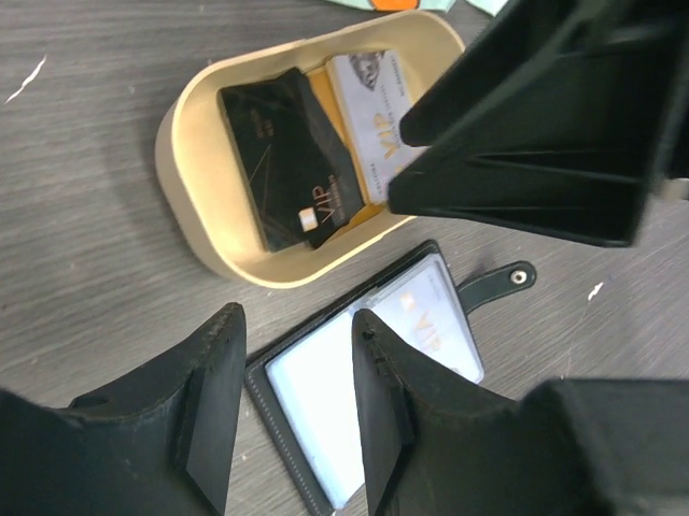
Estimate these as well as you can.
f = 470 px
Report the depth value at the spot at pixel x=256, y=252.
roughly 23.6 centimeters
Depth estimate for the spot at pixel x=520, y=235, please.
roughly 37.1 centimeters
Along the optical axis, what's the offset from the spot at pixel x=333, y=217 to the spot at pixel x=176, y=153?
roughly -7.5 centimeters
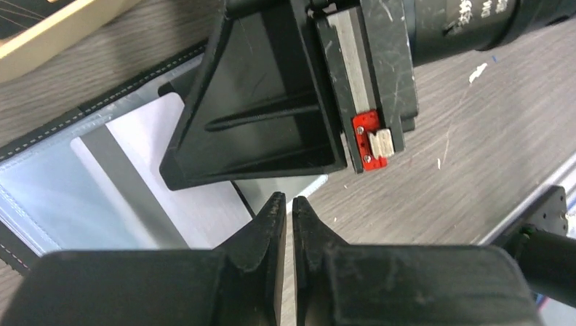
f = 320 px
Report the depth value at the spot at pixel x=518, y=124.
roughly 31.1 centimeters
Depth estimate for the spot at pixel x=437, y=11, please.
roughly 8.6 centimeters
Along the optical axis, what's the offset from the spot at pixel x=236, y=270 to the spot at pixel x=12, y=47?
roughly 5.3 centimeters
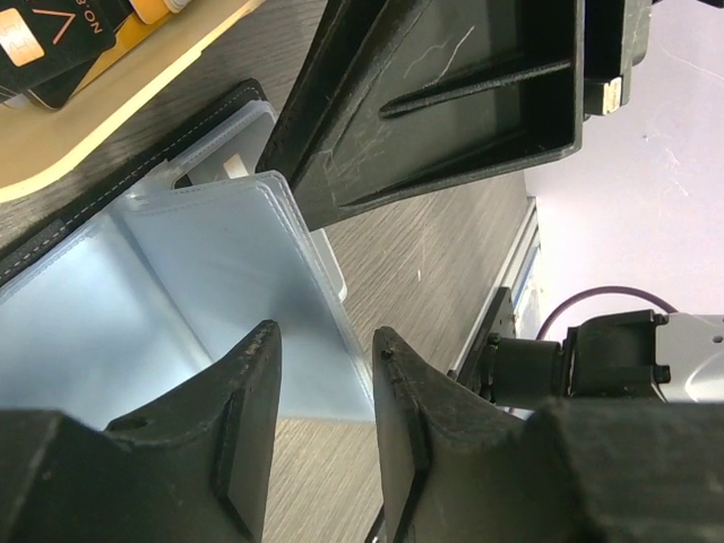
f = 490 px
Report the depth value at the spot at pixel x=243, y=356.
roughly 10.9 centimeters
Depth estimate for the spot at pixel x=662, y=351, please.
roughly 36.2 centimeters
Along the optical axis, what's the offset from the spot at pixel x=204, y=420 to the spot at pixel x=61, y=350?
roughly 4.5 centimeters
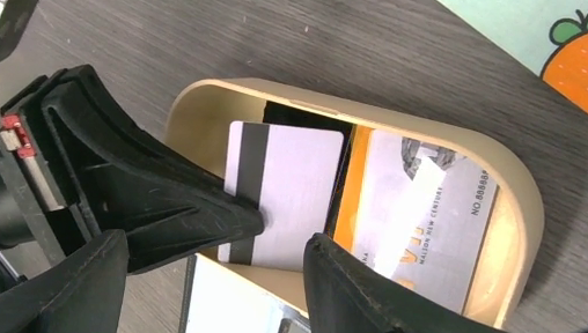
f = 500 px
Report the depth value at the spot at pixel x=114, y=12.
roughly 35.6 centimeters
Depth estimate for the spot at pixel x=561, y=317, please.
roughly 22.1 centimeters
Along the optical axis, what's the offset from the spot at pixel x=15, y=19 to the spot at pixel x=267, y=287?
roughly 6.3 centimeters
